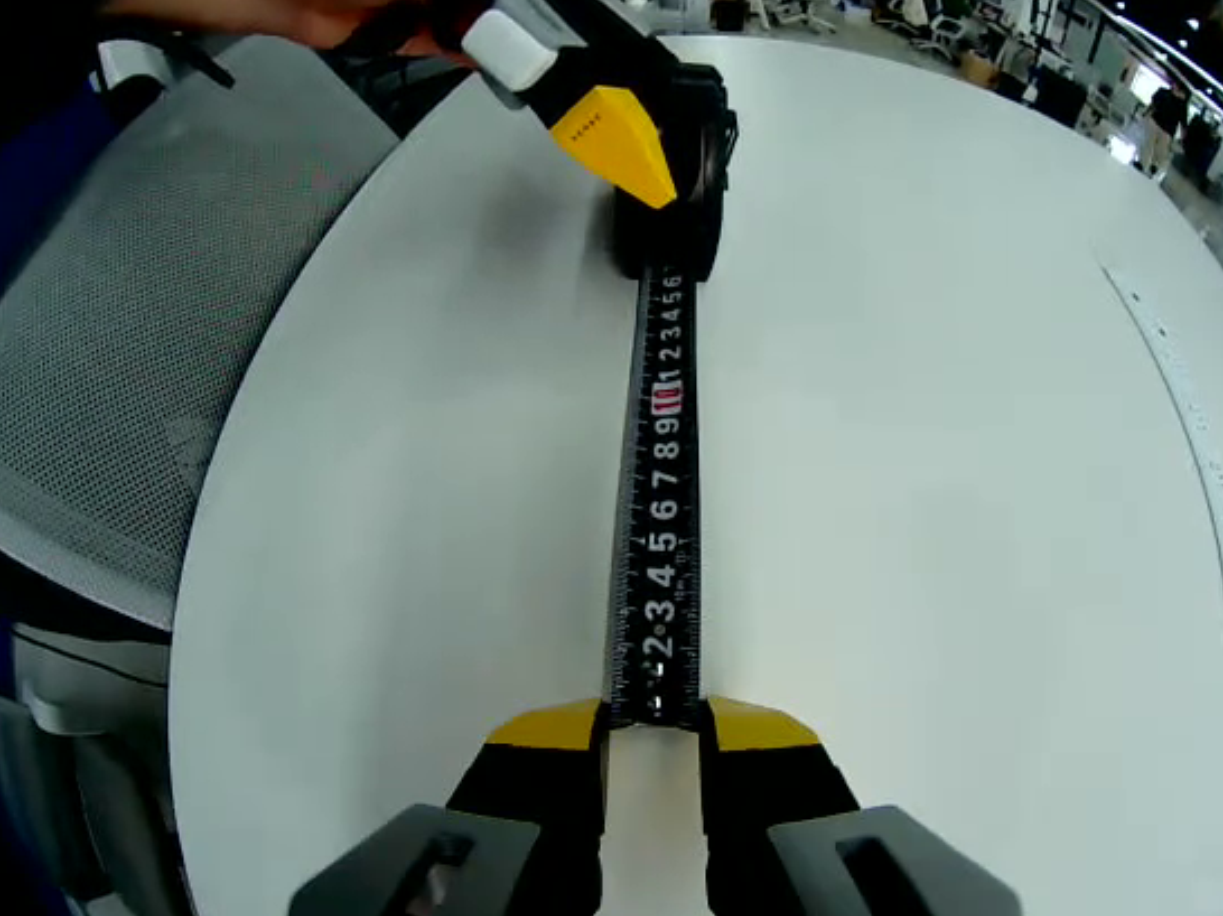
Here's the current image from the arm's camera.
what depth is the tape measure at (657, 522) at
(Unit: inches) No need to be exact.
The tape measure at (657, 522) sits about 5 inches away.
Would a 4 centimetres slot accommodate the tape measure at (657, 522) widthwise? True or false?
True
